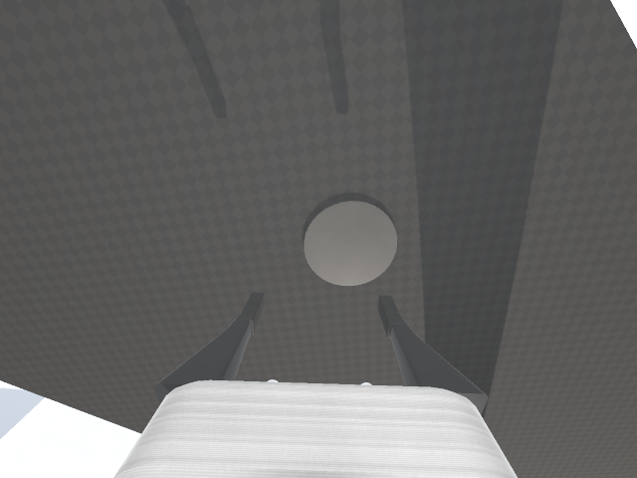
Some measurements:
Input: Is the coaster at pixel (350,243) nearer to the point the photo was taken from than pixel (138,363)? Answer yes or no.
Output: yes
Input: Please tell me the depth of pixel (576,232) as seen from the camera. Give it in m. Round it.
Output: 0.22 m, roughly.
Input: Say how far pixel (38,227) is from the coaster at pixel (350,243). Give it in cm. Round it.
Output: Straight line: 29 cm.
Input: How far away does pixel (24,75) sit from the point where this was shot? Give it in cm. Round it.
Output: The depth is 17 cm.
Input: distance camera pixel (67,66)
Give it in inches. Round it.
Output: 6 in.
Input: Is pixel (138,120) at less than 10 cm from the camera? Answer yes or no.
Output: no
